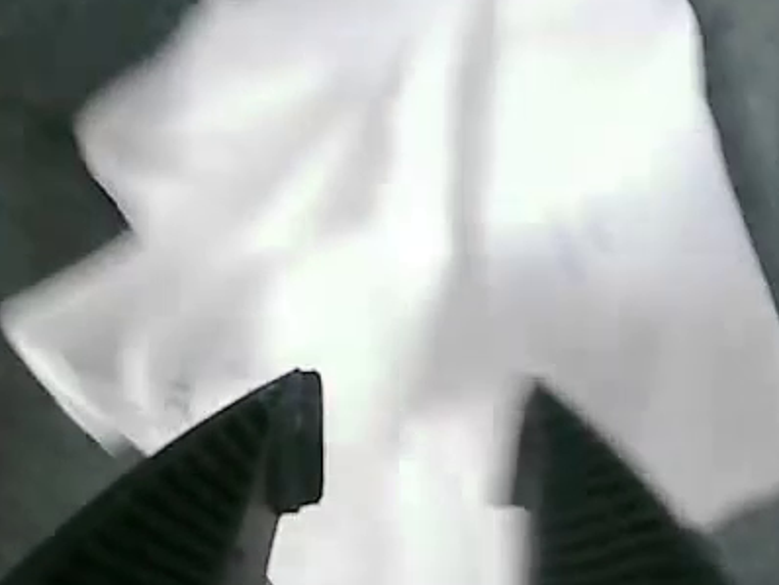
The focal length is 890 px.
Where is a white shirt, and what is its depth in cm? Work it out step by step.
Position in the image: (427, 255)
Edge pixels: (140, 449), (705, 98)
Size in the image = sqrt((705 - 140)^2 + (449 - 98)^2) = 665 px
True size ≈ 16.7 cm
Distance = focal length * true size / size in the image = 890 * 16.7 / 665 = 22.4 cm
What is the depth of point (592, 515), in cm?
9.8
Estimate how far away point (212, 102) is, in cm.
21.1
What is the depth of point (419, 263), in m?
0.221
